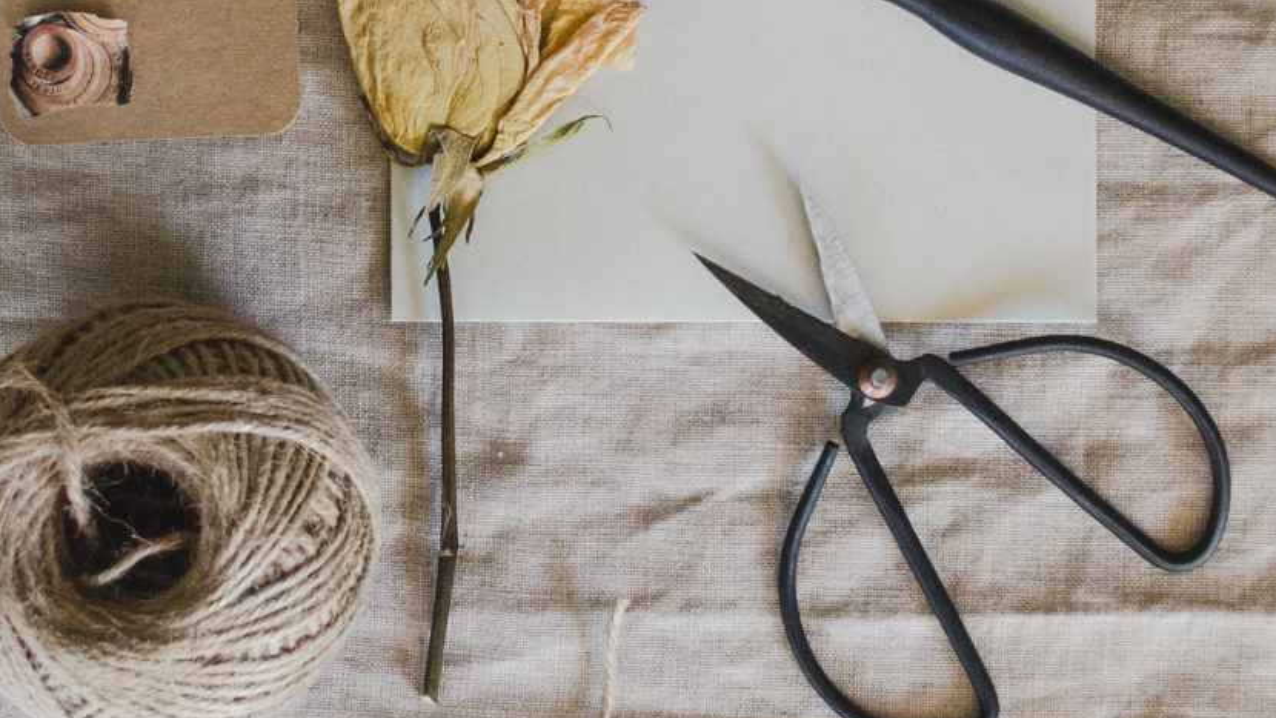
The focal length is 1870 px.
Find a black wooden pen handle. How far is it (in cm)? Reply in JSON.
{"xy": [1049, 59], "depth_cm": 36.4}
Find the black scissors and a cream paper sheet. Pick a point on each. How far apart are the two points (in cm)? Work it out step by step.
Black scissors: at (895, 388), depth: about 36.3 cm
Cream paper sheet: at (778, 43), depth: about 37.8 cm
Offset across the image: about 7.1 cm
Depth offset = 37.8 - 36.3 = 1.5 cm
Straight-line distance = sqrt(offset across the image^2 + depth offset^2) = sqrt(7.1^2 + 1.5^2) = 7.3 cm
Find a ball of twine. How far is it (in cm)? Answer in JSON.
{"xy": [146, 526], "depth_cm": 35.0}
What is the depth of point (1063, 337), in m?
0.366
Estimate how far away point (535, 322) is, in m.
0.380
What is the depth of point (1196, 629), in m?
0.379
